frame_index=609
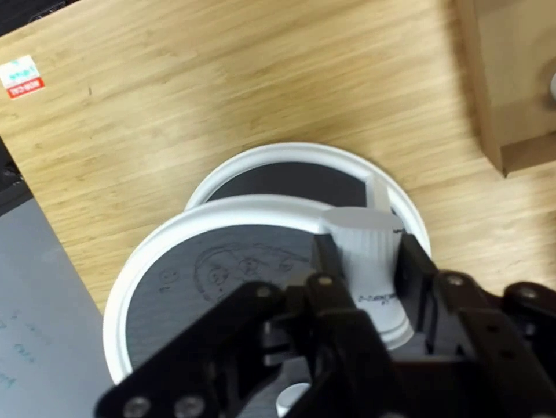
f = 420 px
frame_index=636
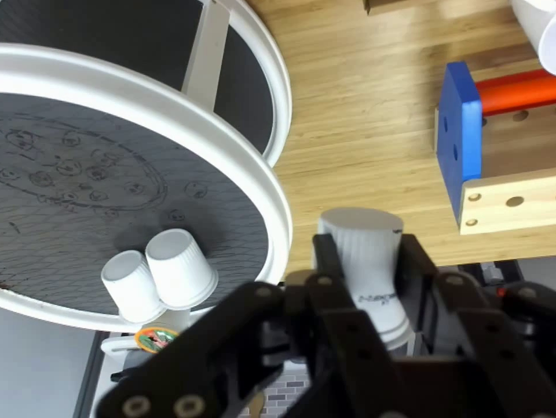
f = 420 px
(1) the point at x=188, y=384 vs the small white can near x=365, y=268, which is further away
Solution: small white can near x=365, y=268
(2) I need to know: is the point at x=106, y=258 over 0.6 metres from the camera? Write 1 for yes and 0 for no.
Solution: 0
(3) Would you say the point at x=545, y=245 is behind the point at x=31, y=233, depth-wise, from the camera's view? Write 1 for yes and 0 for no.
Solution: 1
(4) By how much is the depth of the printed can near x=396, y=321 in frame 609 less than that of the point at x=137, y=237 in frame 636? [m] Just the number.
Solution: 0.183
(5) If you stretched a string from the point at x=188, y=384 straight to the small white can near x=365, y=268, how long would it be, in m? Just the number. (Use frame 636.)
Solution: 0.086
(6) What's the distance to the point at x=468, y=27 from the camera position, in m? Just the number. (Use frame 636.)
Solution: 0.373
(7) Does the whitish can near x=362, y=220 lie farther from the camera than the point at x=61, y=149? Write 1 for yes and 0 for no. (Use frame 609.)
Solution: 0
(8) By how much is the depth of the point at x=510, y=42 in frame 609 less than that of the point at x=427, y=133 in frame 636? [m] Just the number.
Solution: 0.073
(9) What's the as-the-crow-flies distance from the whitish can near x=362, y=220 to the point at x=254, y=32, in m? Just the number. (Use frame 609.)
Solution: 0.327
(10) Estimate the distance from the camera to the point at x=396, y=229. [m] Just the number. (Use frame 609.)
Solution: 0.158
